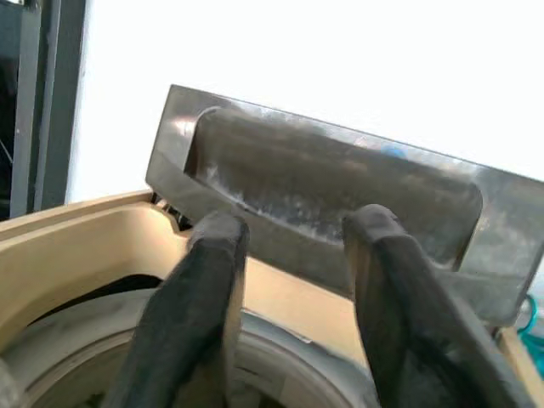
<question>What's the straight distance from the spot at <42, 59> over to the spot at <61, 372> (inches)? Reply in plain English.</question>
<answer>The segment joining the spot at <42, 59> and the spot at <61, 372> has a length of 25.5 inches.</answer>
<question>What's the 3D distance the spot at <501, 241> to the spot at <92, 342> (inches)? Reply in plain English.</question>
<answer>The vector from the spot at <501, 241> to the spot at <92, 342> has a length of 16.0 inches.</answer>
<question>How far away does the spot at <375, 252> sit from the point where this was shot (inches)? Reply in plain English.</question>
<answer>From where the picture was taken, the spot at <375, 252> is about 3.0 inches away.</answer>
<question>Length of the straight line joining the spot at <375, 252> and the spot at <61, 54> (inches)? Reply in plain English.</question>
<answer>From the spot at <375, 252> to the spot at <61, 54> it is 33.4 inches.</answer>
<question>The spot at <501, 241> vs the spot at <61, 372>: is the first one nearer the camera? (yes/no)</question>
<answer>Yes</answer>
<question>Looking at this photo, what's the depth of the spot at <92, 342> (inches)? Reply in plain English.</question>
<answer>The spot at <92, 342> lies at roughly 14.4 inches from the camera.</answer>
